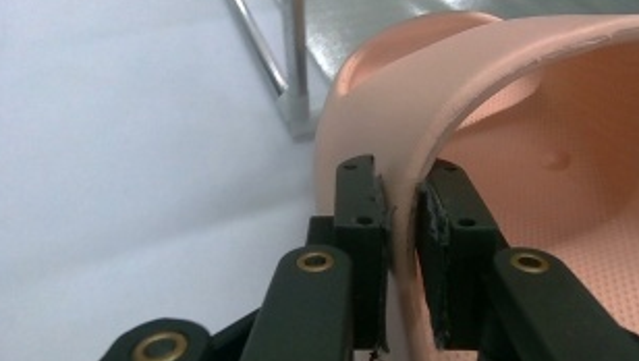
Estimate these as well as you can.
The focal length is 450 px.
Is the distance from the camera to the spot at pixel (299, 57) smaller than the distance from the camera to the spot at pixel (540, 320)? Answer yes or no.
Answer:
No.
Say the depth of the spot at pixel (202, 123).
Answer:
I'd say 259 millimeters.
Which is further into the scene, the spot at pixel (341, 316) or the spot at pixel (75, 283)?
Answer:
The spot at pixel (75, 283), by depth.
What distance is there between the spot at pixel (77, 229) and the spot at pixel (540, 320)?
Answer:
They're about 210 millimeters apart.
